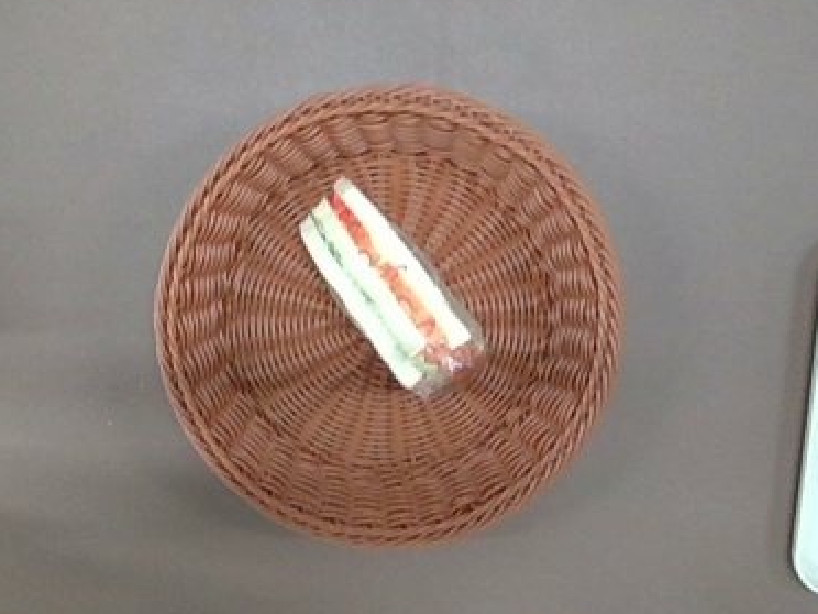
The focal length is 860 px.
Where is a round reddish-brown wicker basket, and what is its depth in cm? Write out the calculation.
Position in the image: (238, 379)
Edges: (155, 315), (621, 315)
Size in pixels = 621 − 155 = 466 px
True size ≈ 29.3 cm
Depth = focal length × true size / size in pixels = 860 × 29.3 / 466 = 54.1 cm
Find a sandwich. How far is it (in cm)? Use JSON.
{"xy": [390, 287], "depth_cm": 49.1}
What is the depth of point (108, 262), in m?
0.588
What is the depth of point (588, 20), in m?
0.554
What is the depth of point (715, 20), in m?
0.553
